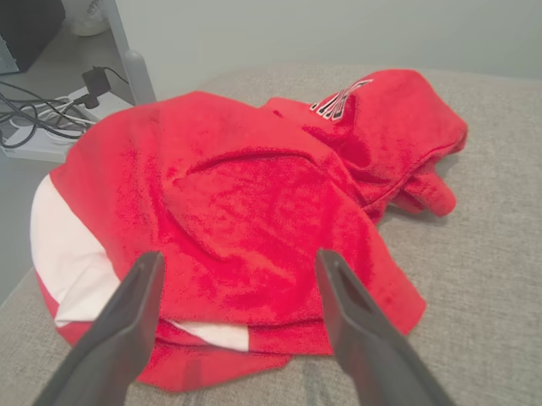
1. The point at (289,124) vs the point at (42,39): is the first one farther from the camera?
no
2. Camera-to-point at (132,237) range?
0.19m
3. What depth does the camera see the point at (440,185) at?
0.19m
4. Which of these two is further from the camera: the point at (19,172), the point at (341,69)?
the point at (19,172)
5. How far away does the point at (289,125) sit from the point where this was shot?
0.19m
6. how far is the point at (440,185) from the point at (341,69) in real life
0.20m
7. distance from the point at (289,125) to the point at (19,172)?
0.97m
